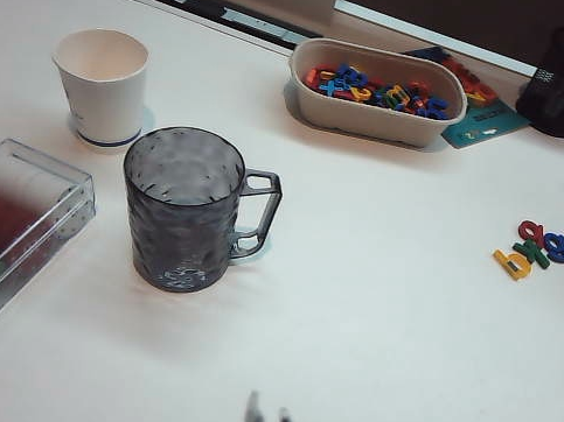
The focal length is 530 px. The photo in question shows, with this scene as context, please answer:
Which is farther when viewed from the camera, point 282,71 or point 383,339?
point 282,71

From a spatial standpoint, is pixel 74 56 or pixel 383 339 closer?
pixel 383 339

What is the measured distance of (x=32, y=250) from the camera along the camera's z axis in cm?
37.5

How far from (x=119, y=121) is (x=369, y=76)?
286mm

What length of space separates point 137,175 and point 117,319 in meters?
0.101

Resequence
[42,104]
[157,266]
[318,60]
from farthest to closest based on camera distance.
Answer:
[318,60] > [42,104] > [157,266]

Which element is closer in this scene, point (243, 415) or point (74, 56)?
point (243, 415)

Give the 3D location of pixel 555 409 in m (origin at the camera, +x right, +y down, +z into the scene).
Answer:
(0.201, 0.147, 0.378)

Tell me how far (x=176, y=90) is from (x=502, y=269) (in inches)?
14.45

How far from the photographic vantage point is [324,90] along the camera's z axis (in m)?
0.571

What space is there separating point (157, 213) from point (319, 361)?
15.4cm

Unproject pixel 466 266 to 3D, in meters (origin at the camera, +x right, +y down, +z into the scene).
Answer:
(0.163, 0.049, 0.460)

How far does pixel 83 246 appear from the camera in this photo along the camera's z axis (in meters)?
0.413

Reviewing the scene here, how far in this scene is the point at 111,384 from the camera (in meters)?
0.346

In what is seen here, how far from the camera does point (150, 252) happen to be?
0.369 meters

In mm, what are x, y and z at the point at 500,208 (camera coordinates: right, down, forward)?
(219, -3, 520)

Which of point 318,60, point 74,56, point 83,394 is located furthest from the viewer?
point 318,60

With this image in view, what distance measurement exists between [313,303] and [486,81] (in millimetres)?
442

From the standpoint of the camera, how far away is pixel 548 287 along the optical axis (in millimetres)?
458

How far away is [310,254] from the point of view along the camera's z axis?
44.2cm

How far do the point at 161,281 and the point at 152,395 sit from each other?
0.267ft

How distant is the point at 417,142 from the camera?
0.557m

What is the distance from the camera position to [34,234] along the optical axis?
1.228ft
